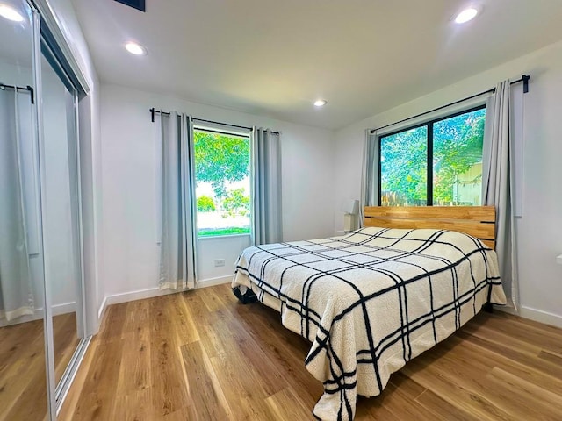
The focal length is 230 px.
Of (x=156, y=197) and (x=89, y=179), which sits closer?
(x=89, y=179)

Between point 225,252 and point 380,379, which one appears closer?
point 380,379

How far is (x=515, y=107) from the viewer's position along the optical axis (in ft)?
7.30

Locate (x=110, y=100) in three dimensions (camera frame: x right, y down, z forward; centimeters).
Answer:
(-193, -125, 259)

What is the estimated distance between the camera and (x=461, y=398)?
129 centimetres

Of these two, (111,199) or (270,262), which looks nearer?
(270,262)

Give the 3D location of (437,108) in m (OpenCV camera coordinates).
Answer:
(1.89, -1.23, 2.76)

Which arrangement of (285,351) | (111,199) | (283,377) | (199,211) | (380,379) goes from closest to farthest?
(380,379), (283,377), (285,351), (111,199), (199,211)

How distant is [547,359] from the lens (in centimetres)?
160

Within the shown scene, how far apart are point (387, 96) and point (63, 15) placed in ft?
10.2

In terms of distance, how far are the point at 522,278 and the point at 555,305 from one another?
279 millimetres

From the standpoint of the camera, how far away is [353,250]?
237 cm

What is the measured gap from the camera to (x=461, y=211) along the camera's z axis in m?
2.49

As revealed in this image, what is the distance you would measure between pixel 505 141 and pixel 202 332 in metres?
3.34

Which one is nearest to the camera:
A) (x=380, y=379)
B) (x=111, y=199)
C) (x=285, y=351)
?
(x=380, y=379)

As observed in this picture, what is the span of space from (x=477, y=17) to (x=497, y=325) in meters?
2.55

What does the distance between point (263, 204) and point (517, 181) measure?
2810mm

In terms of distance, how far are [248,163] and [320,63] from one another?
1728mm

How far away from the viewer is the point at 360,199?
368 centimetres

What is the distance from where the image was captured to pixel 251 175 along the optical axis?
3402 millimetres

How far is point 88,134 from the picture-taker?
6.50 ft

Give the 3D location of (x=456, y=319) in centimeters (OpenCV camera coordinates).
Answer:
(136, 85, 178)

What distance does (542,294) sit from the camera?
2.10 metres
